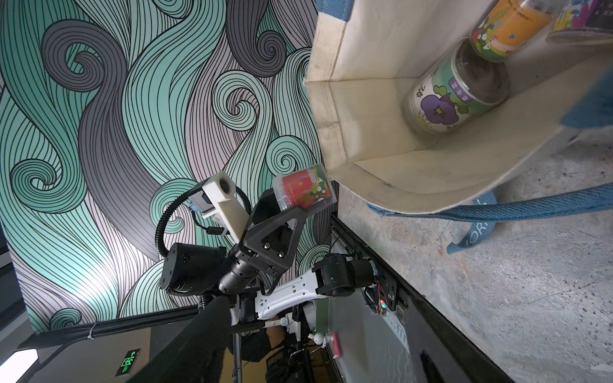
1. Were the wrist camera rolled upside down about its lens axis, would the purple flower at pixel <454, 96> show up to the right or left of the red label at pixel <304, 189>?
Left.
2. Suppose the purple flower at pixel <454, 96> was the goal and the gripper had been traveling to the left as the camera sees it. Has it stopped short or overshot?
Overshot.
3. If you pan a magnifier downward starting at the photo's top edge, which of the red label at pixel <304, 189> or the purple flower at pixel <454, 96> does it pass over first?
The purple flower.
